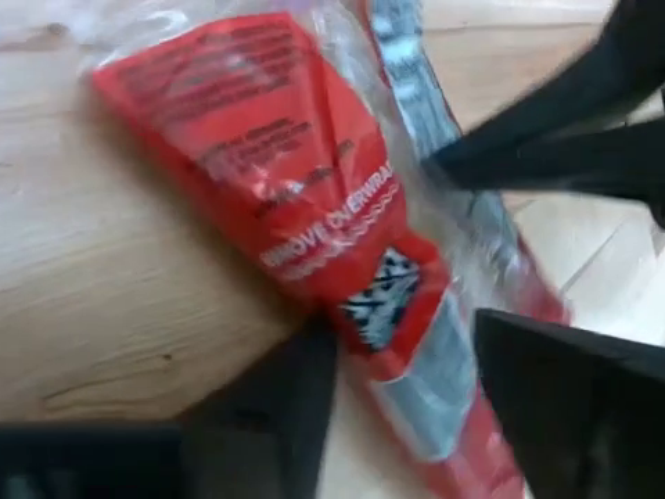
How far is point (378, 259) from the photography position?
0.100 meters

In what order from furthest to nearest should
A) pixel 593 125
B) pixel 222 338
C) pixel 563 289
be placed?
pixel 563 289, pixel 593 125, pixel 222 338

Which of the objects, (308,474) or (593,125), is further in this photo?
(593,125)

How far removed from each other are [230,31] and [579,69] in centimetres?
9.4

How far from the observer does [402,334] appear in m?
0.100

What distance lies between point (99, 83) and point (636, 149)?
121 millimetres

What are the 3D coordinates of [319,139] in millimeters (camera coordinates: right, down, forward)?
(-3, -23, 95)

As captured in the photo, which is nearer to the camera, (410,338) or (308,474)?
(308,474)

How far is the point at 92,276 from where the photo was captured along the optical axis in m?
0.076

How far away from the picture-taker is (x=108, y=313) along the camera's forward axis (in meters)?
0.077

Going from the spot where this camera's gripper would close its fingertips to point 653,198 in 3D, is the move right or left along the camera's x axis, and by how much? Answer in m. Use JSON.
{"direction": "right", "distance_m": 0.068}

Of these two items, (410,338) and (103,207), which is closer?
(103,207)

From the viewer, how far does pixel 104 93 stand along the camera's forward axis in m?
0.077

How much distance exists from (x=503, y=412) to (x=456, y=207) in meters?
0.070

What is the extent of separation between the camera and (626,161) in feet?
0.364

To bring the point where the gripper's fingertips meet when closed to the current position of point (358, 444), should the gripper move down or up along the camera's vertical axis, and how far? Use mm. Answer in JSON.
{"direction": "down", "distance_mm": 27}

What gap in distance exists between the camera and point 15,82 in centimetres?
7.2

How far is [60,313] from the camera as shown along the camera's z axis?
73mm

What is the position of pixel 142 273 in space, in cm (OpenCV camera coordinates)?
(-3.3, 0.4, 8.1)

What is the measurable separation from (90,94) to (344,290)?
5.7 centimetres

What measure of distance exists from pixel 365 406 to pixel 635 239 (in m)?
0.258

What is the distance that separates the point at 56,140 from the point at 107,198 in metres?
0.011

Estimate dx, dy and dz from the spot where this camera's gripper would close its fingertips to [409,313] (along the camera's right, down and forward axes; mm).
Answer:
(0, -5, -6)

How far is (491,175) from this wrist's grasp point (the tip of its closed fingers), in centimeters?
5.3

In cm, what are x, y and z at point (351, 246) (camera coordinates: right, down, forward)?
(0.4, -0.1, 9.5)

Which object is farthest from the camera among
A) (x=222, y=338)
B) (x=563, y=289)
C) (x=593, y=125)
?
(x=563, y=289)

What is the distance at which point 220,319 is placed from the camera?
89 mm
